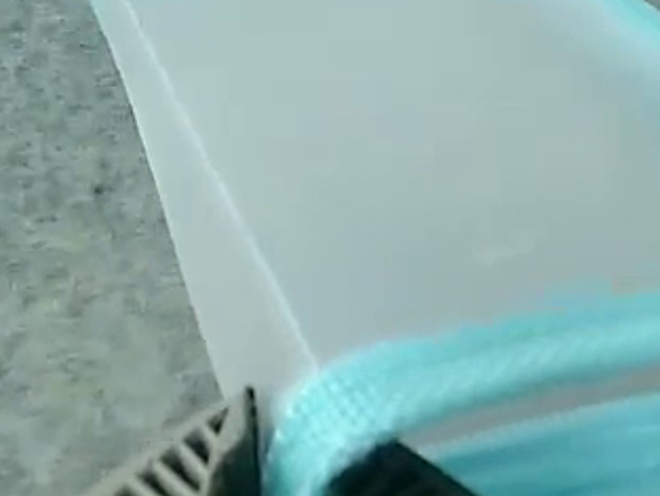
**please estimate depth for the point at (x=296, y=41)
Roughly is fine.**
23 cm.

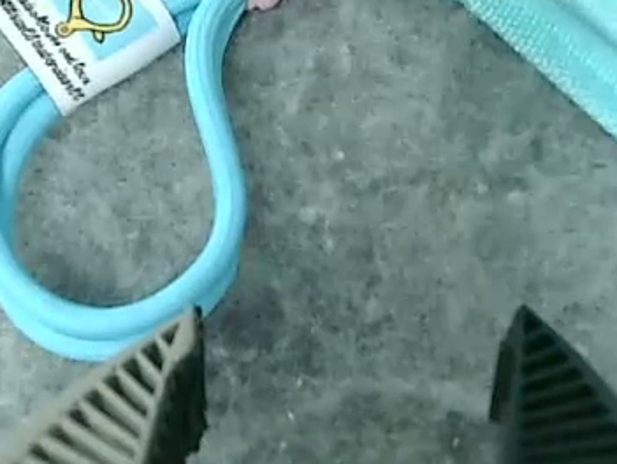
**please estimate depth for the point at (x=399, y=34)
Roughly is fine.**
17 cm.

